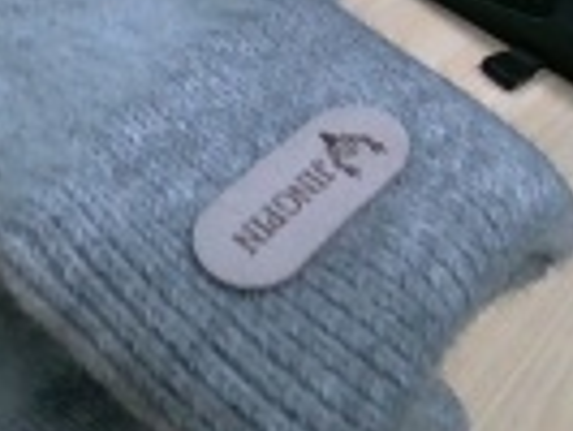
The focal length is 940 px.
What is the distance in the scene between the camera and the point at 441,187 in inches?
5.42

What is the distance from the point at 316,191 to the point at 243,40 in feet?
0.095

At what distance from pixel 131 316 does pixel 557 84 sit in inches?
8.34

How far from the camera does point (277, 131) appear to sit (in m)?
0.140

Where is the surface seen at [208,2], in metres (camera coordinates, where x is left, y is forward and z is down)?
(0.013, 0.149, -0.034)

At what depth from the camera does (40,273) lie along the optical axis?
128 millimetres

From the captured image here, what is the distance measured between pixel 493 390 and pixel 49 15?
138 mm

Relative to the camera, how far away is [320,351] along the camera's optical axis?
0.414 feet

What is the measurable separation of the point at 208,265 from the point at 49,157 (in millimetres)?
29

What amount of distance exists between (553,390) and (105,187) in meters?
0.136

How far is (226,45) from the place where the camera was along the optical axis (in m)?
0.146

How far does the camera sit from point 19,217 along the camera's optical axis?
0.131 meters

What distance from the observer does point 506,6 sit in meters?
0.309

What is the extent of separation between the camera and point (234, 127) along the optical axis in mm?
139

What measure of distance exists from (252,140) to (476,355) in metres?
0.112

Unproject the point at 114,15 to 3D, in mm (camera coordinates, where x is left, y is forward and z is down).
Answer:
(27, 143, -31)

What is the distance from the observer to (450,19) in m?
0.315

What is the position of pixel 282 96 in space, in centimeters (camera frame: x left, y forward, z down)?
(0.1, 14.3, -1.8)
